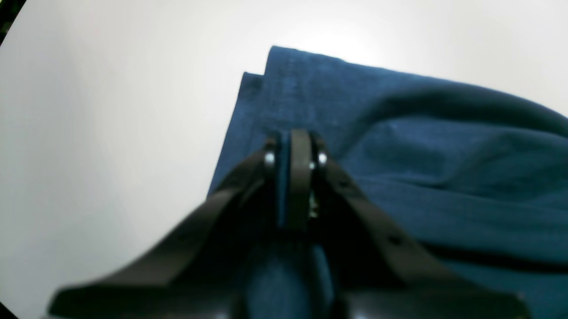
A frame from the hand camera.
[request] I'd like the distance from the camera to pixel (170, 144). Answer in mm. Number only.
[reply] 170
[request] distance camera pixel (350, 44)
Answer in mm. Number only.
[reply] 182
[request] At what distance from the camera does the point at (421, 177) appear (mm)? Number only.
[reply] 138
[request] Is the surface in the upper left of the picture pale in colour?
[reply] Yes, the surface there is pale.
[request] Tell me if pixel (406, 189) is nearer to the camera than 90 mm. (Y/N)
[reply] N
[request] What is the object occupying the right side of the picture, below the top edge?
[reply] It is a piece of dark blue fabric.
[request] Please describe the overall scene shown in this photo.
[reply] A piece of dark blue fabric lies folded or bunched on a pale, plain surface. A dark, blurred shape, which appears to be part of the gripper, extends up from the bottom edge in front of the fabric. A small dark area is also visible in the upper left corner.
